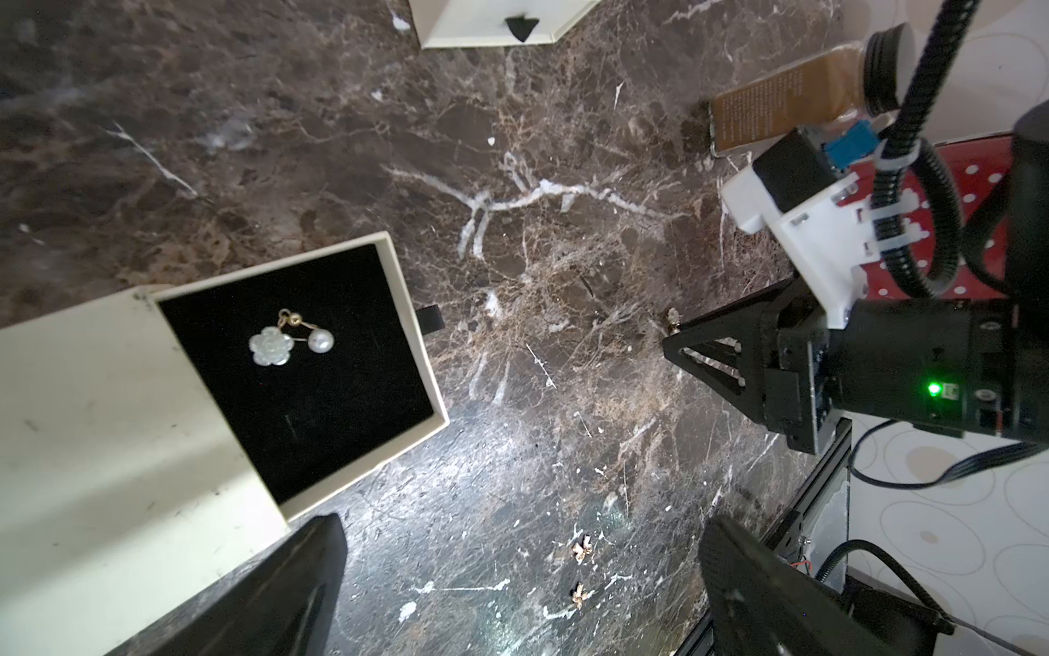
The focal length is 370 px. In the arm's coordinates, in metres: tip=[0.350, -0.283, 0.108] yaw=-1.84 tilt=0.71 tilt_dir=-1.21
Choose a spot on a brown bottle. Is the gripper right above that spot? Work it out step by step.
Brown bottle: pixel (794, 107)
Going straight down, the gripper lands at: (404, 429)
Error right in the image ≈ 0.241 m
Error up in the image ≈ 0.174 m
Image right, in the arm's axes = (cos(yaw), sin(yaw)) = (cos(-1.84), sin(-1.84)) = (-0.266, -0.964)
Image up, in the arm's axes = (-sin(yaw), cos(yaw)) = (0.964, -0.266)
Move = error right × image right + error up × image up = 0.241 × (-0.266, -0.964) + 0.174 × (0.964, -0.266) = (0.104, -0.279) m
New position = tip + move = (0.350, -0.283) + (0.104, -0.279) = (0.454, -0.562) m
Distance to move = √(0.104² + (-0.279)²) = 0.298 m
Lined up (within 0.02 m)? 0.298 ≥ 0.02, so no
